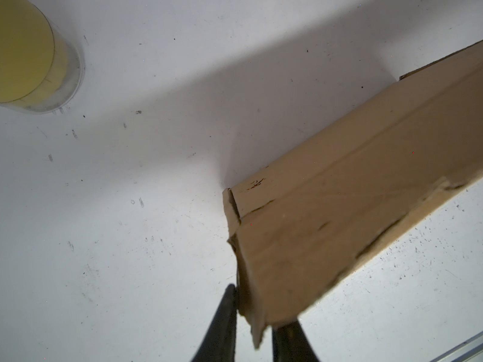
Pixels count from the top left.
Getting the TCP in line with the pale yellow cup @ (x=23, y=69) takes 221 mm left and 86 mm up.
Along where the gripper points, the separation between its tips and the pale yellow cup @ (x=23, y=69) is 162 mm.
